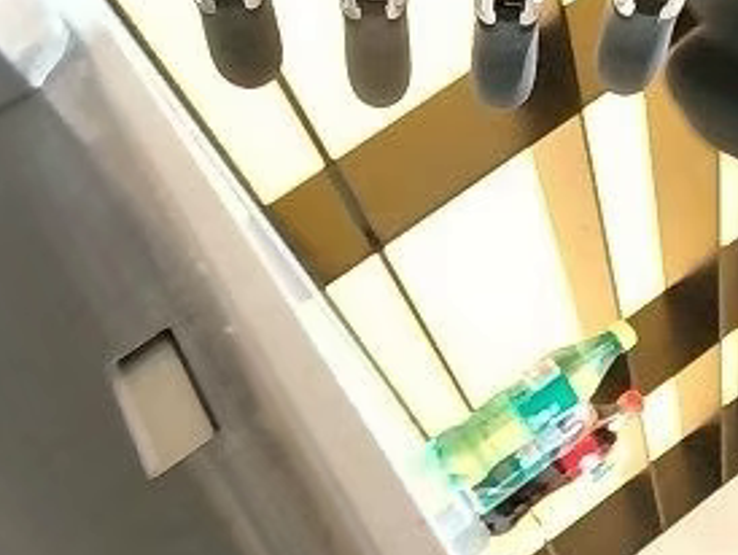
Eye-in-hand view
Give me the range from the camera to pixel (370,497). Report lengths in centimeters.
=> 23 centimeters
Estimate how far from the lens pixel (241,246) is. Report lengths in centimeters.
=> 30 centimeters
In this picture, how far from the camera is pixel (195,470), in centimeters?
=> 25 centimeters
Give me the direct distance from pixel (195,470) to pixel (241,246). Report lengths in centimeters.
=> 8 centimeters
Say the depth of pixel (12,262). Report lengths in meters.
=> 0.33 meters
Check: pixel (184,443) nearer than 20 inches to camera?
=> Yes
